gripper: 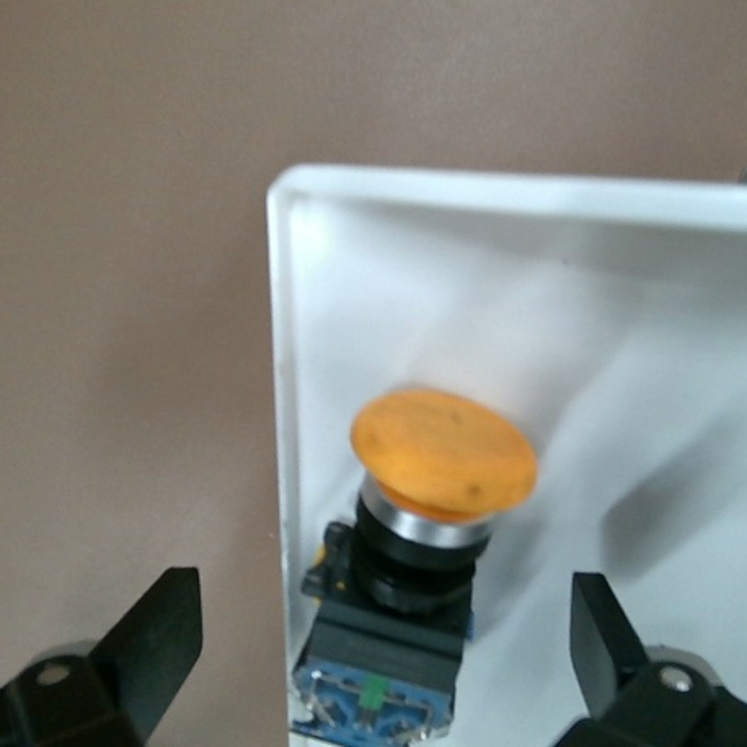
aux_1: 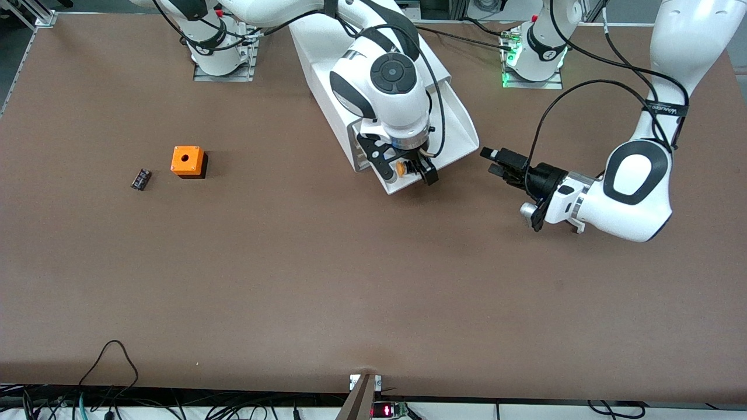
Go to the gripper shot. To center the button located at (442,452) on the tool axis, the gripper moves 12 mm right and 46 mm up.
